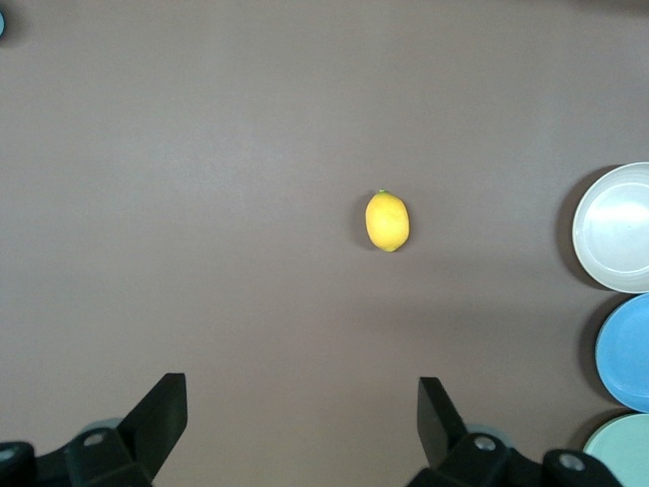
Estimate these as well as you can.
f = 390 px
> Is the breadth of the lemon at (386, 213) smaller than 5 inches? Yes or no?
yes
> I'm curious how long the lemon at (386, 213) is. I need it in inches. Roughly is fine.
4 inches
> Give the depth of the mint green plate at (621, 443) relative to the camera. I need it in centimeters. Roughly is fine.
63 centimeters
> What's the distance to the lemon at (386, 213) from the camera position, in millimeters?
565 millimeters
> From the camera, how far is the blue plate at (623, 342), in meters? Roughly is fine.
0.62 meters
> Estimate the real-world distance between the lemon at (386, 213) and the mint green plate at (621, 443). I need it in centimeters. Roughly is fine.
54 centimeters
